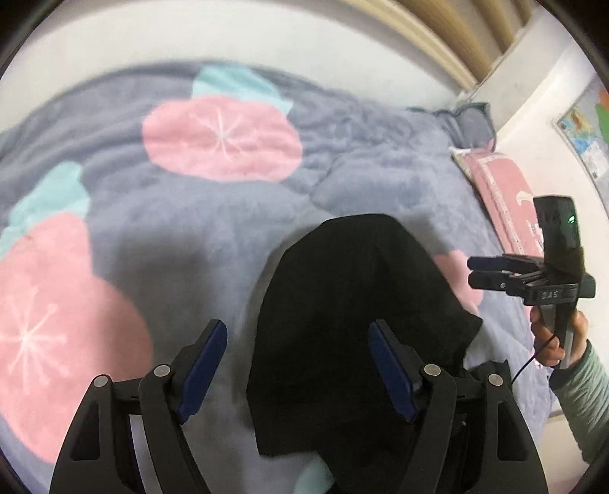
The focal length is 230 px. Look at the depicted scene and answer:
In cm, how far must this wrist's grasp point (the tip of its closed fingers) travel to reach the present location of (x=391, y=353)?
5.9

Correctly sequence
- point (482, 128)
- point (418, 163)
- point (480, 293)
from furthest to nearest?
point (482, 128) → point (418, 163) → point (480, 293)

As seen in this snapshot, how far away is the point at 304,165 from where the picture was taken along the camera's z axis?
290 millimetres

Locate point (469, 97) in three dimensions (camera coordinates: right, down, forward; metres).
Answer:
(0.591, -0.575, 0.511)

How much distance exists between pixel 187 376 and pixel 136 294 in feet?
0.416

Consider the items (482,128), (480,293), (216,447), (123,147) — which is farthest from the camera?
(482,128)

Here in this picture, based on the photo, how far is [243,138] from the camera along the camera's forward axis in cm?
25.6

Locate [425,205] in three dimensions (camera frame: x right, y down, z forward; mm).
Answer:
(227, -100, 378)

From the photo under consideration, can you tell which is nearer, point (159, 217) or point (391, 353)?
point (391, 353)

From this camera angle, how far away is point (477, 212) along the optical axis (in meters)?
0.482

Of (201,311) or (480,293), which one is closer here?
(201,311)

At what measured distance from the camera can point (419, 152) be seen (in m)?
0.451

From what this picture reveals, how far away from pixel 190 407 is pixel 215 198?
0.196m

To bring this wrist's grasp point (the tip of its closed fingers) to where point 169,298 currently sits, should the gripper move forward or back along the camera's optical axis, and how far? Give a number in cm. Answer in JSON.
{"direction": "forward", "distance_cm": 3.8}

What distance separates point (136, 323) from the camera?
14.7 centimetres

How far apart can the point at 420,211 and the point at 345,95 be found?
288 mm

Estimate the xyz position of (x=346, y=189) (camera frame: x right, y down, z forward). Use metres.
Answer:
(0.063, -0.097, 0.306)

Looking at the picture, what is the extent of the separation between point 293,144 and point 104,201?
240mm

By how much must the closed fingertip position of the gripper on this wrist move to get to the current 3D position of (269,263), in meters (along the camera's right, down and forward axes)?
(-0.028, -0.032, 0.090)

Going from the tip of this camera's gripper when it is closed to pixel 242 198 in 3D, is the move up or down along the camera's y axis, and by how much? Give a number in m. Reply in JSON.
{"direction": "up", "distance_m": 0.100}

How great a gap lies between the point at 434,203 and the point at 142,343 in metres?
0.486

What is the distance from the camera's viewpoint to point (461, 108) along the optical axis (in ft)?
1.754

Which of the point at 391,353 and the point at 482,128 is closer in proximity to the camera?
the point at 391,353

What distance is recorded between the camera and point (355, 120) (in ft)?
1.218

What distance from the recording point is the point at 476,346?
305 millimetres

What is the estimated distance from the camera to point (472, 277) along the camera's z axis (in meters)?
0.241

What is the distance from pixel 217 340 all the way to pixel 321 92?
1.501 ft
